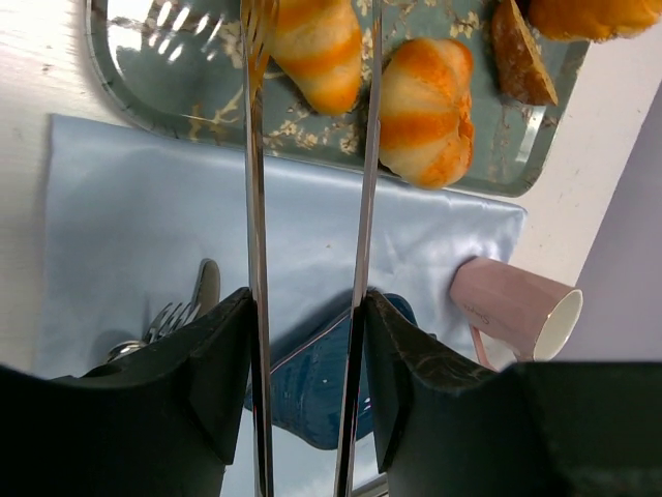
### distance camera the spot at (x=229, y=42)
Reply in plain English.
22.5 cm or so.

### depth check: the spot at (x=187, y=376) vs the spot at (x=181, y=51), which is farther
Reply in plain English.
That would be the spot at (x=181, y=51).

### What is the depth separation between the spot at (x=410, y=129) and the spot at (x=533, y=203), the farther of the two? Reply in plain English.
23.3 cm farther.

### What distance is the spot at (x=103, y=332) from the camera at? Reply in plain English.
Looks like 23.9 cm.

